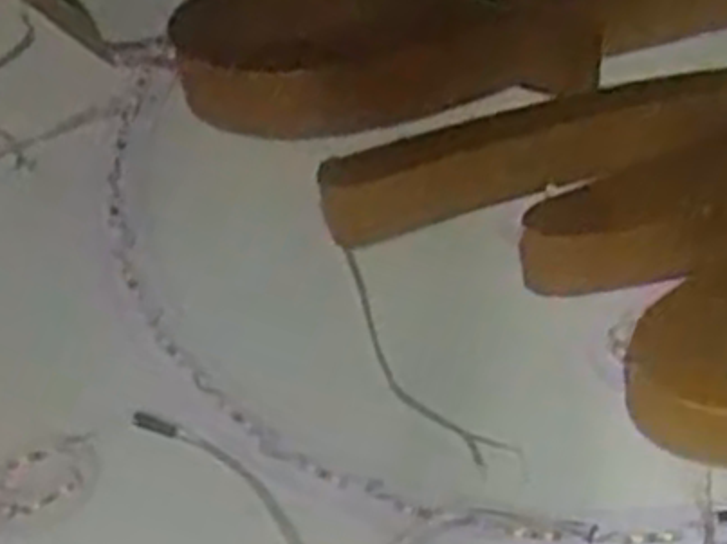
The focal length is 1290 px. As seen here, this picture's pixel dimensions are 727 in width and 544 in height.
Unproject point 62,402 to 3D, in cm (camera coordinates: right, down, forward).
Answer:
(-13.3, 5.8, 59.1)

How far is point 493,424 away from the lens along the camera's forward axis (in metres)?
0.568

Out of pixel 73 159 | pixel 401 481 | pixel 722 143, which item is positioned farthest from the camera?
pixel 73 159

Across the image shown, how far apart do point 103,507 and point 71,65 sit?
0.302m

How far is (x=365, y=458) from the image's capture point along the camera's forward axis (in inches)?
21.96

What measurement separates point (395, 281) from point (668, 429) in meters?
0.157

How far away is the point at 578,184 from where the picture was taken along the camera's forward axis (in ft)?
1.987

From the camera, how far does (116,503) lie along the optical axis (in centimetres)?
55.7

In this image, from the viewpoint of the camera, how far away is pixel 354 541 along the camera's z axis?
538mm

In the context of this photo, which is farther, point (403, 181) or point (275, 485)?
point (403, 181)

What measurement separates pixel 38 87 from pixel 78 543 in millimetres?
310

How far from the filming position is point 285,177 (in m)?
0.658

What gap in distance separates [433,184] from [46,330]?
0.643 ft

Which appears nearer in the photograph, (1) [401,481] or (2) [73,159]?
(1) [401,481]

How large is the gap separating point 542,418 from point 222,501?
142 mm

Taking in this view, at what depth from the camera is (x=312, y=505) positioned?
55.0 centimetres

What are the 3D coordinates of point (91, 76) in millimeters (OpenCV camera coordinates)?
(-152, -110, 746)

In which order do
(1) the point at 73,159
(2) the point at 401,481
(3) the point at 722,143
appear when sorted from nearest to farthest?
1. (2) the point at 401,481
2. (3) the point at 722,143
3. (1) the point at 73,159

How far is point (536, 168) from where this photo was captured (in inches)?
24.78

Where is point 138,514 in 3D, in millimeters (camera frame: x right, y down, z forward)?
(-94, 102, 553)

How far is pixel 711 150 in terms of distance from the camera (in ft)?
1.982

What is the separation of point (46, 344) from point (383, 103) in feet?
0.674

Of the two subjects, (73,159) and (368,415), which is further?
(73,159)
